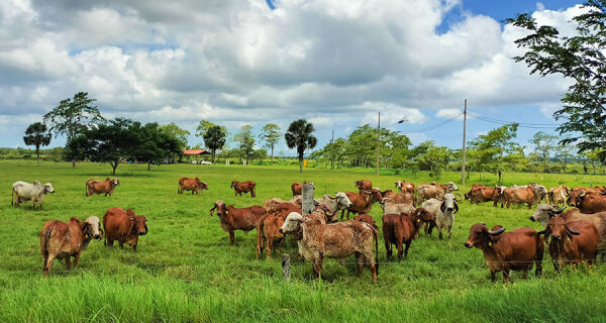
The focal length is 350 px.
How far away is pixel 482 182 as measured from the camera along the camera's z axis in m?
38.9

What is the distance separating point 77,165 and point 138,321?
224 ft

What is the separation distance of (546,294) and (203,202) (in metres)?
16.6

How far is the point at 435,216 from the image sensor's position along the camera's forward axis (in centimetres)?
1127

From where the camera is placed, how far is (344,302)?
16.7ft

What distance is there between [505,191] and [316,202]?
13410 mm

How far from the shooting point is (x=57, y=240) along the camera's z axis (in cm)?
693

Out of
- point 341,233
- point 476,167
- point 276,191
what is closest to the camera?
point 341,233

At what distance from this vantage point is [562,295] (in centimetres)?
484

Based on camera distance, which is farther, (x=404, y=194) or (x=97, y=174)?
(x=97, y=174)

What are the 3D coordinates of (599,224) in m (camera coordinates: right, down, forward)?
(6.75, 1.44, 8.04)

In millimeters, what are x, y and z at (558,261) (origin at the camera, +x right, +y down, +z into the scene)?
(5030, 1982, 6969)

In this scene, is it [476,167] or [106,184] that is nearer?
[106,184]

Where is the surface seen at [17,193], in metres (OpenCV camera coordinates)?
(-12.54, 1.40, 15.53)

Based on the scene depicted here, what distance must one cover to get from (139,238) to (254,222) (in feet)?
11.5

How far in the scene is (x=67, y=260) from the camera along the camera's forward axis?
7.41 meters

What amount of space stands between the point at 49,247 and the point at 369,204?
10303mm

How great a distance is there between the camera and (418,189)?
20.6 metres

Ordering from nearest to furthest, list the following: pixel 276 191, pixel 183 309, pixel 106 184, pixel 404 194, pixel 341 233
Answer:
1. pixel 183 309
2. pixel 341 233
3. pixel 404 194
4. pixel 106 184
5. pixel 276 191

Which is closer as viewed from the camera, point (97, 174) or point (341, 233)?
point (341, 233)

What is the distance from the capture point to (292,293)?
15.7 ft

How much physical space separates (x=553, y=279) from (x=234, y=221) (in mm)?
7396

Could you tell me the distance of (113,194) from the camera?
21516 mm
